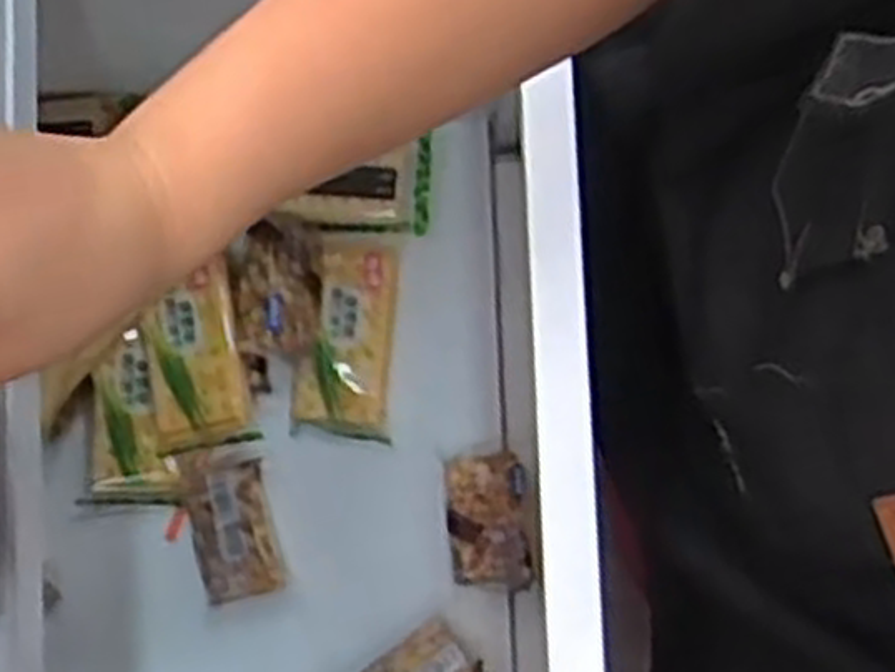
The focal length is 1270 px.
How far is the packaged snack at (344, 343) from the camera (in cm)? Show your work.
Opposite edges: (351, 237), (339, 434)
Real size ≈ 12.1 cm
Apparent size = √((351 - 339)² + (434 - 237)²) = 197 px
Depth = focal length × real size / apparent size = 1270 × 12.1 / 197 = 78.0 cm
